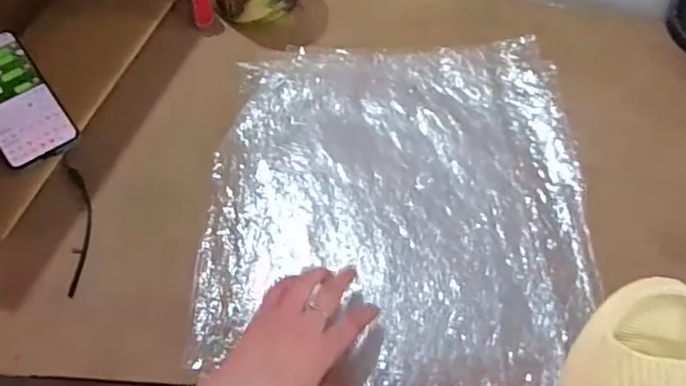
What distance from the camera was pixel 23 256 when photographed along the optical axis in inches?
20.96

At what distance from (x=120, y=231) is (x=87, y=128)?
4.92 inches

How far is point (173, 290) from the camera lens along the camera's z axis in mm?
552

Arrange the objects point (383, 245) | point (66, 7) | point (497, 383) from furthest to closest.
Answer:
point (66, 7) → point (383, 245) → point (497, 383)

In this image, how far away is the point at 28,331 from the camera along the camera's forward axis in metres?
0.51

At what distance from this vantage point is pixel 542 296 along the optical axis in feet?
1.84

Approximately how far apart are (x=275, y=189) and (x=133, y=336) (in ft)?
0.67

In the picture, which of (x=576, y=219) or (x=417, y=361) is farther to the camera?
(x=576, y=219)

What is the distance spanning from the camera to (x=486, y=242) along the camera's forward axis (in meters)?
0.58

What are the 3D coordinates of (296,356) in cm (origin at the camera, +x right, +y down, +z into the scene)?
(-3.7, 12.9, 43.3)

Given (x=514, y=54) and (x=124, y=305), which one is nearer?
(x=124, y=305)

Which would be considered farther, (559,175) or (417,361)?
(559,175)

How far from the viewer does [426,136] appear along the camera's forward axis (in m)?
0.64

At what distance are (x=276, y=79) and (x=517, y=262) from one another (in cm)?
33.0

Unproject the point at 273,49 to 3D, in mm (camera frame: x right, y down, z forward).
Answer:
(-84, -171, 670)

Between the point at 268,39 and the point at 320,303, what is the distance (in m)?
0.36

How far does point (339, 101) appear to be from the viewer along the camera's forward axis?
0.64 m

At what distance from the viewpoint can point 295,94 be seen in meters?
0.64

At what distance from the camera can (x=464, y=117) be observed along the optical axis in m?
0.65

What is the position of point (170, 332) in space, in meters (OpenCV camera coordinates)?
(-0.170, 0.138, 0.539)

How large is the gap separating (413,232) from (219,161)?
0.22m

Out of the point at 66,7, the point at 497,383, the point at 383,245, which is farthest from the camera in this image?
the point at 66,7

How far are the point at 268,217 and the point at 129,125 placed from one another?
0.630 ft
